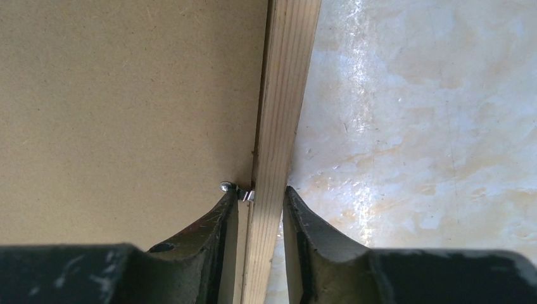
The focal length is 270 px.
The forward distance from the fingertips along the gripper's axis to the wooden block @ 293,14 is three centimetres.
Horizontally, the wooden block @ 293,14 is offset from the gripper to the right.
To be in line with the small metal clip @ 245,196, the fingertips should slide one centimetre left.
